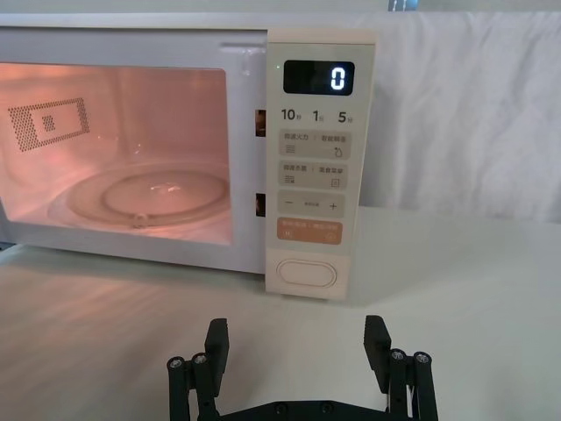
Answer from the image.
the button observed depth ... 33.3 centimetres
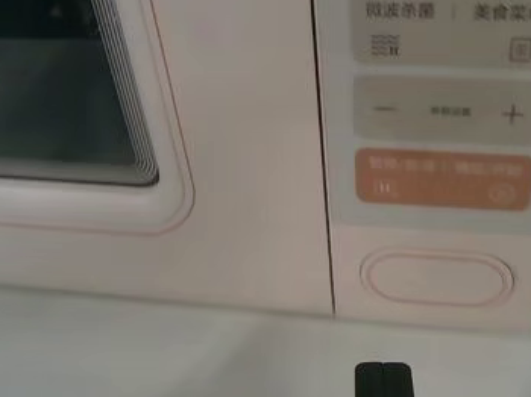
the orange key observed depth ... 19.7 centimetres
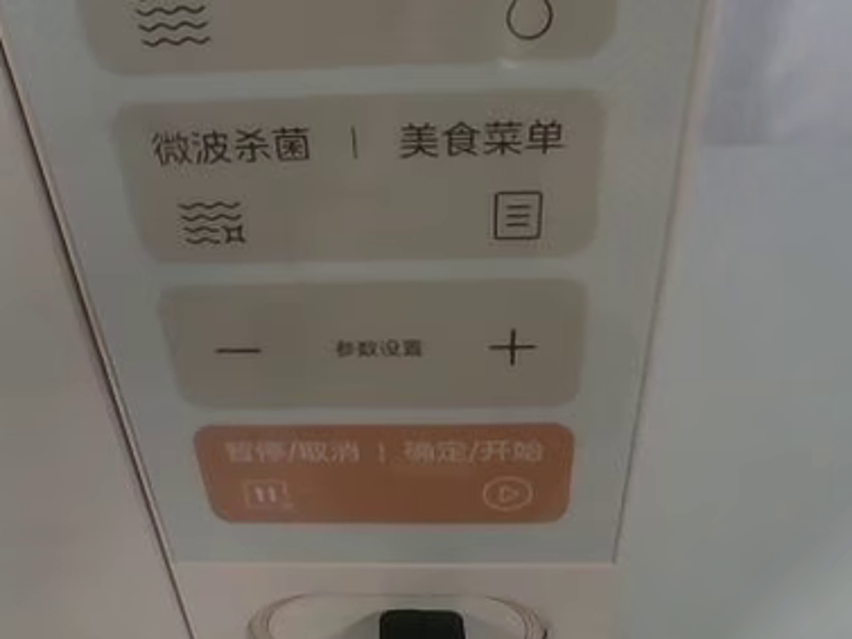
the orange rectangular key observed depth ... 14.1 centimetres
